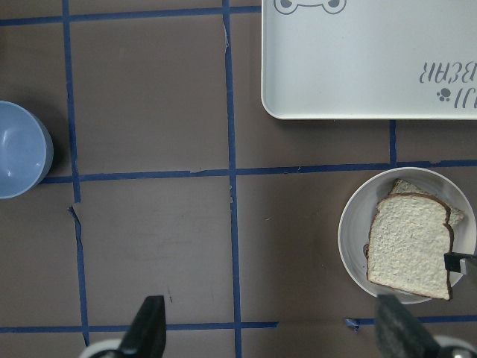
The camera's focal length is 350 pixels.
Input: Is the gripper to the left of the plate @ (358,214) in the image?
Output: Yes.
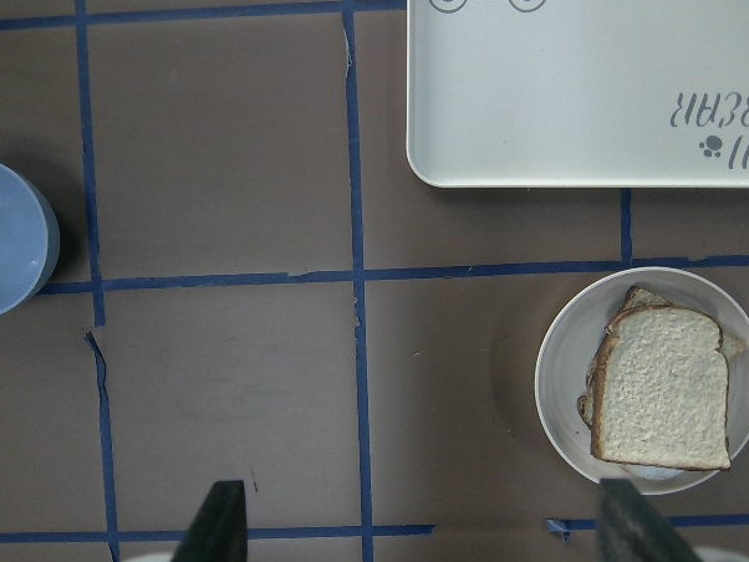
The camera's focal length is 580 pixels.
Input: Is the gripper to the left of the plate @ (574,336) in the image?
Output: Yes.
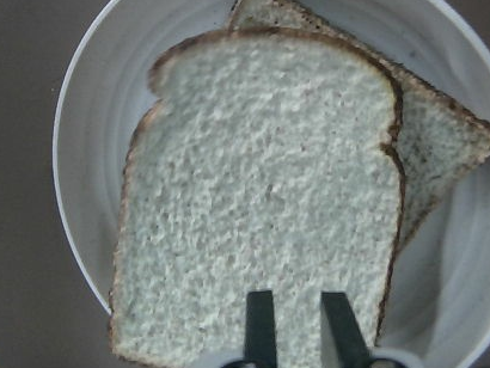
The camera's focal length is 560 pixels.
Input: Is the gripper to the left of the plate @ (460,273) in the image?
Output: Yes.
